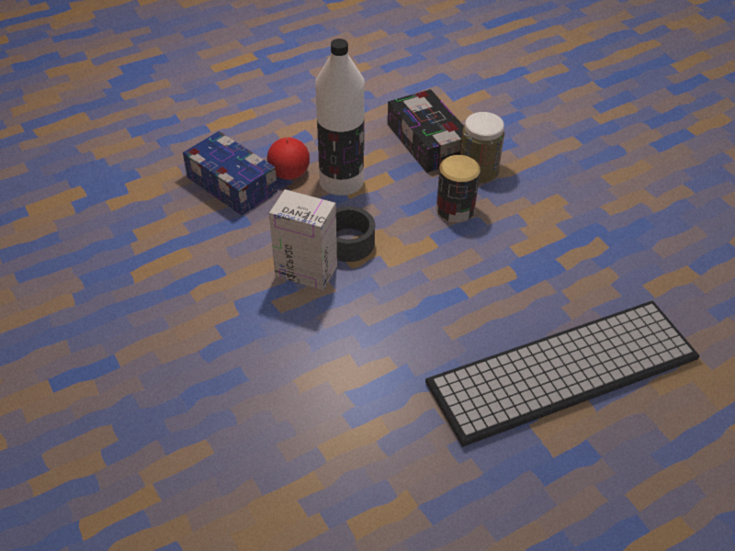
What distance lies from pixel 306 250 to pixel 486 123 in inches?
17.88

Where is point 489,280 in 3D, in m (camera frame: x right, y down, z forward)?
(0.216, 0.009, 1.553)

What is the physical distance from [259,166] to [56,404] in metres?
0.576

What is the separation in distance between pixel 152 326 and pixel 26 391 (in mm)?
222

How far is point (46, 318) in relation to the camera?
1485mm

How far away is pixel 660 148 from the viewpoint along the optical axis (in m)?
1.810

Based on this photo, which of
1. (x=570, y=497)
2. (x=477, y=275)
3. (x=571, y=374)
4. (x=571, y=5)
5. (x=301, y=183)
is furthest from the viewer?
(x=571, y=5)

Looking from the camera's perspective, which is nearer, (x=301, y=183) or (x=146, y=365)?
(x=146, y=365)

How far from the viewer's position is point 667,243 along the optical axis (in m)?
1.620

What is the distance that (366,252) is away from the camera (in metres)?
1.580

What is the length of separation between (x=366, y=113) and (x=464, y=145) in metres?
0.291

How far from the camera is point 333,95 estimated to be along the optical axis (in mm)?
1533

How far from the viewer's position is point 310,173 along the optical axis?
1.747 meters

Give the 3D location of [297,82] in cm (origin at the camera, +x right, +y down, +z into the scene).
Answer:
(-15.7, -43.3, 195.8)

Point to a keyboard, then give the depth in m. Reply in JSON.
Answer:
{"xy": [559, 372], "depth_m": 1.396}

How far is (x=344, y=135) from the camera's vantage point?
1.596 meters

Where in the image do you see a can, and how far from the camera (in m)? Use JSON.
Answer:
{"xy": [457, 188], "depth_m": 1.586}

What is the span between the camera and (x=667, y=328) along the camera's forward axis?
57.58 inches

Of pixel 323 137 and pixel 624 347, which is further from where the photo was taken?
pixel 323 137
